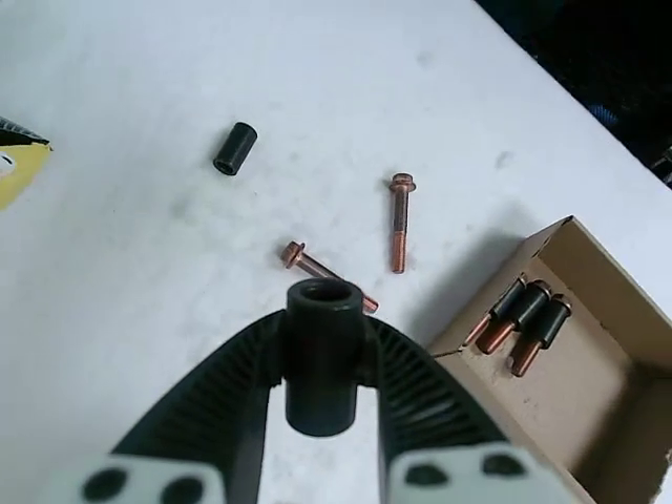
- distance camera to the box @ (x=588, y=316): 37.0 centimetres
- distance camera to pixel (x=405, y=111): 38.5 centimetres
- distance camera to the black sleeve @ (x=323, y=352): 11.4 centimetres
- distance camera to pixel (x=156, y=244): 29.5 centimetres
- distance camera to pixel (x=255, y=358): 10.5 centimetres
